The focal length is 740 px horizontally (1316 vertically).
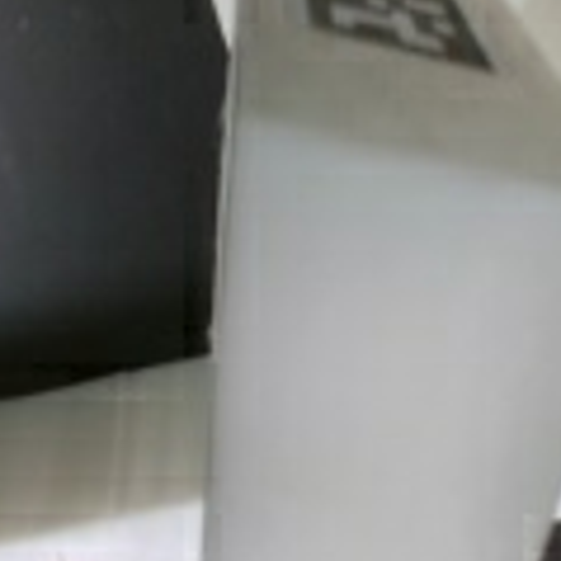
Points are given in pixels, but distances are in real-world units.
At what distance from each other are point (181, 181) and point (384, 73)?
125mm

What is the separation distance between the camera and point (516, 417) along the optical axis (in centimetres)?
7.0

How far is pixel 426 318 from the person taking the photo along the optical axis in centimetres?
6.6

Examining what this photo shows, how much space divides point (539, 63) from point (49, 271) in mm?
151

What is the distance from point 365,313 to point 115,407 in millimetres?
157

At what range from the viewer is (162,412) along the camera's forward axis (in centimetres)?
20.8

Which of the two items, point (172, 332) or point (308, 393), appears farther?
point (172, 332)

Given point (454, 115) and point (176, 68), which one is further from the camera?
point (176, 68)

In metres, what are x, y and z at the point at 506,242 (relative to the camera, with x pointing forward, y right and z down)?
(0.062, 0.019, -0.002)

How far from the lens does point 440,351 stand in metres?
0.068

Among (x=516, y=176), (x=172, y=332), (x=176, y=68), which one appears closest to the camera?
(x=516, y=176)

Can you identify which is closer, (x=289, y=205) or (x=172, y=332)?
(x=289, y=205)

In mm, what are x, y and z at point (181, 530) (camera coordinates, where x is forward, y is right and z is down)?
(197, -26, 37)

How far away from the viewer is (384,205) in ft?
0.201

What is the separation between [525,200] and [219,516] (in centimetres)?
3.6

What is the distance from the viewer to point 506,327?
0.066m

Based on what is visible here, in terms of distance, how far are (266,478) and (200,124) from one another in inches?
4.58

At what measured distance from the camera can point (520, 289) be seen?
2.53 inches

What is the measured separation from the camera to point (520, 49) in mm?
87

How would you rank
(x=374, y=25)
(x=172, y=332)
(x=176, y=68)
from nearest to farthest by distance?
(x=374, y=25) < (x=176, y=68) < (x=172, y=332)

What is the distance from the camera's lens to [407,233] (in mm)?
62

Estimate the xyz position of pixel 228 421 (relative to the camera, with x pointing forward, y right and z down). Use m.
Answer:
(0.072, -0.005, 0.008)

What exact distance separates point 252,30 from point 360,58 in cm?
1.1
